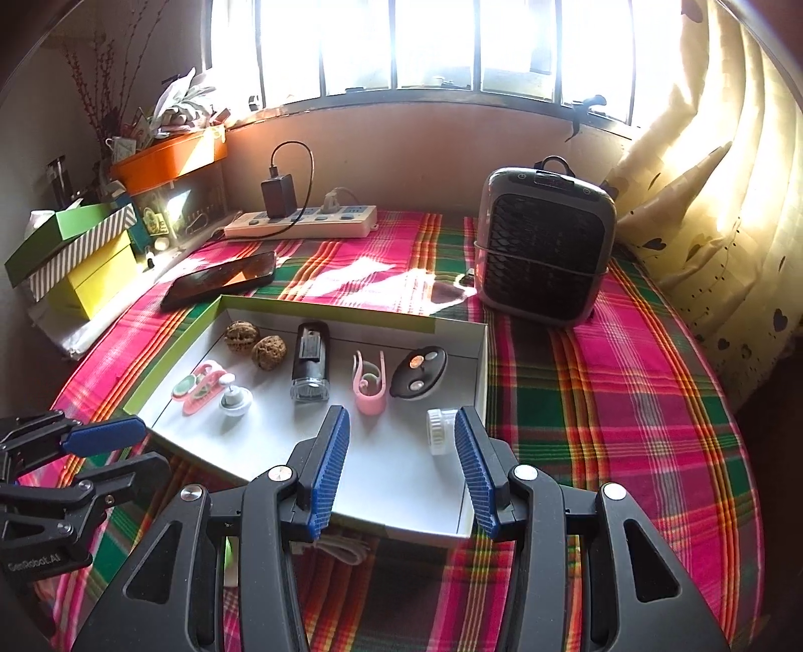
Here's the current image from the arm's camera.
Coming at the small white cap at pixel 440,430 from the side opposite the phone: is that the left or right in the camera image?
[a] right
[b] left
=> a
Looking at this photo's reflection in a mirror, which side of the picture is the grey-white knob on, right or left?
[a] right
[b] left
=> a
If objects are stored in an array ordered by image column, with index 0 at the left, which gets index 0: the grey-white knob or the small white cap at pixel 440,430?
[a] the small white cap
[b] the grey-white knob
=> b
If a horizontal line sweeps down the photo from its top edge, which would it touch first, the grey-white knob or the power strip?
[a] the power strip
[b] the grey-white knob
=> a
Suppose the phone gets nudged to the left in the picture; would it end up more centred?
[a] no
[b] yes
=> a
